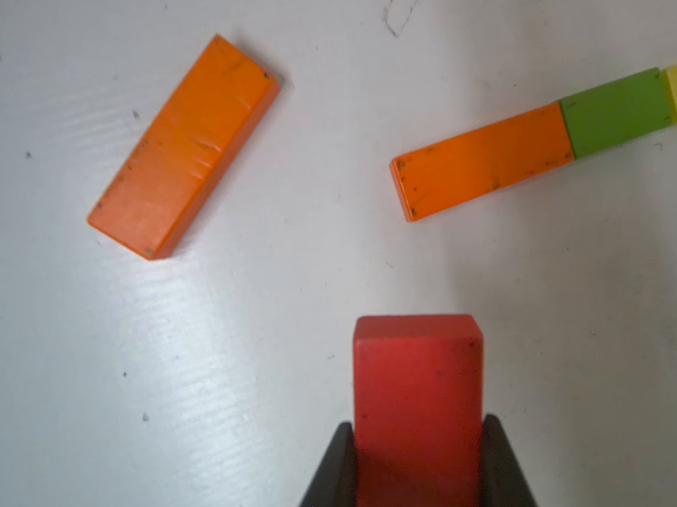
Depth-wise, of pixel column 100, row 119 and pixel column 450, row 475, the nearer is pixel column 450, row 475.
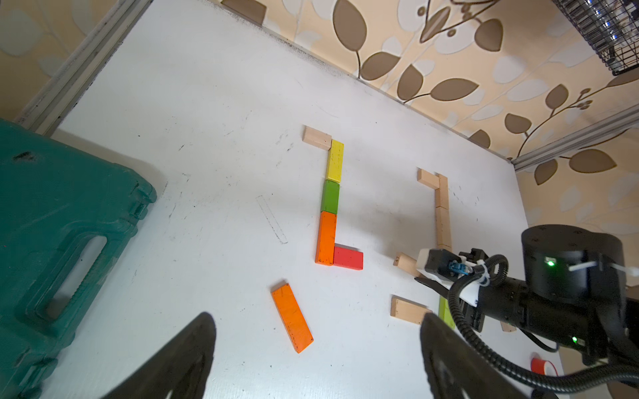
Depth-wise, of pixel column 577, row 64 and pixel column 155, row 348, the nearer is pixel column 155, row 348.
